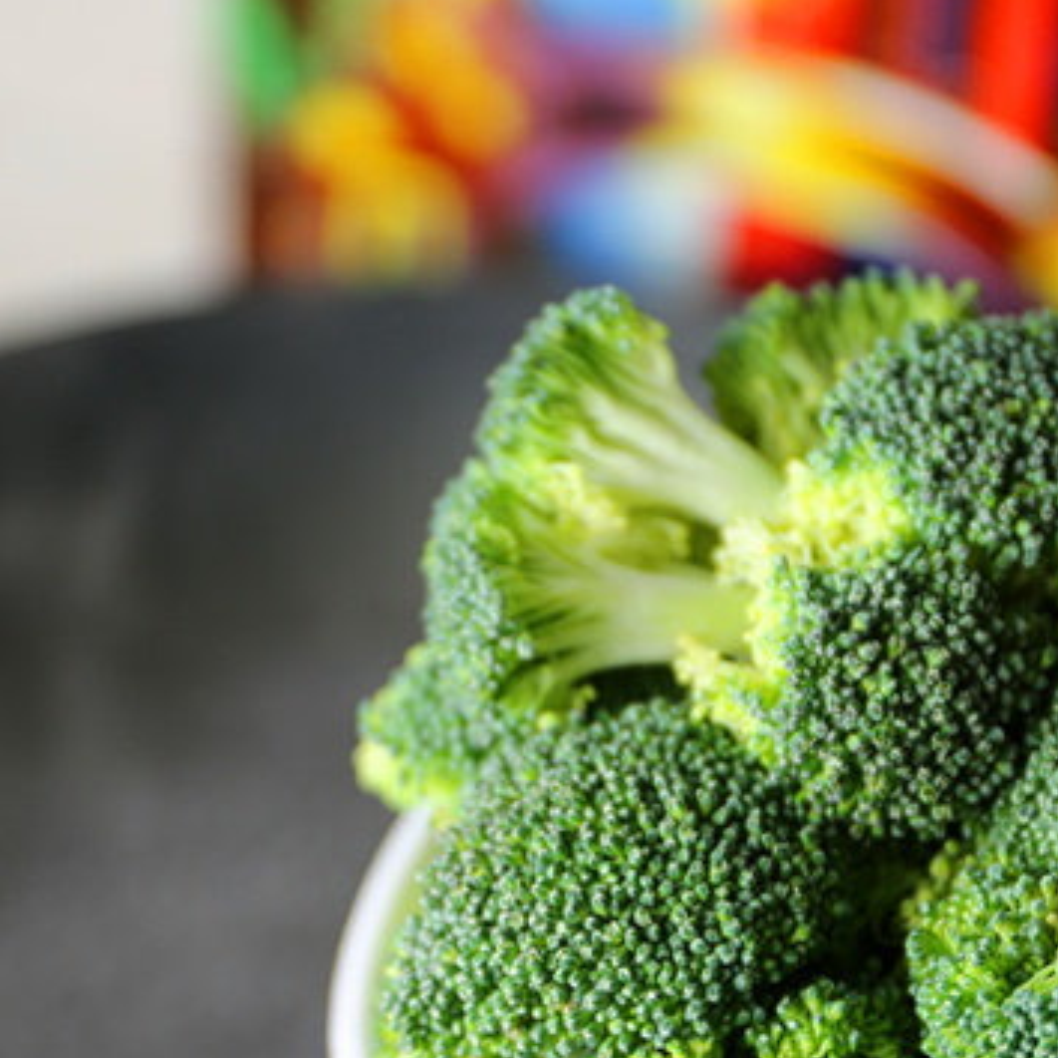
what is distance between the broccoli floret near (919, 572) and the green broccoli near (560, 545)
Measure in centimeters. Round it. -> About 4cm.
